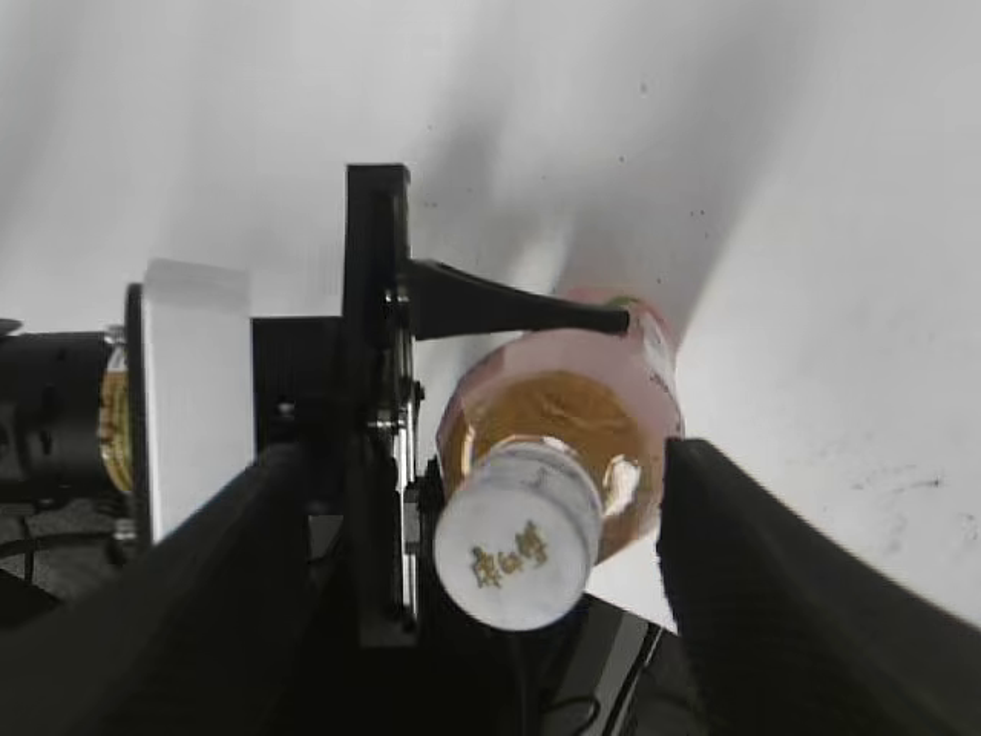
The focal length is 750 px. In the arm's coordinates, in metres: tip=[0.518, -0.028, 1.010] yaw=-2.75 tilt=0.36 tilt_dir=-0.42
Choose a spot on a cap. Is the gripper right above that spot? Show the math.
Cap: pixel (517, 557)
Spot straight below the gripper: (508, 464)
Error right in the picture: about 0.004 m
Error up in the picture: about -0.015 m
Picture right, in the arm's axes = (cos(yaw), sin(yaw)) = (cos(-2.75), sin(-2.75)) = (-0.924, -0.382)
Picture up, in the arm's axes = (-sin(yaw), cos(yaw)) = (0.382, -0.924)
Move = error right * picture right + error up * picture up = 0.004 * (-0.924, -0.382) + (-0.015) * (0.382, -0.924) = (-0.009, 0.012) m
Goal = tip + move = (0.518, -0.028) + (-0.009, 0.012) = (0.509, -0.016) m
Distance to move = sqrt((-0.009)^2 + 0.012^2) = 0.015 m
Lined up (within 0.02 m)? 0.015 < 0.02, so yes
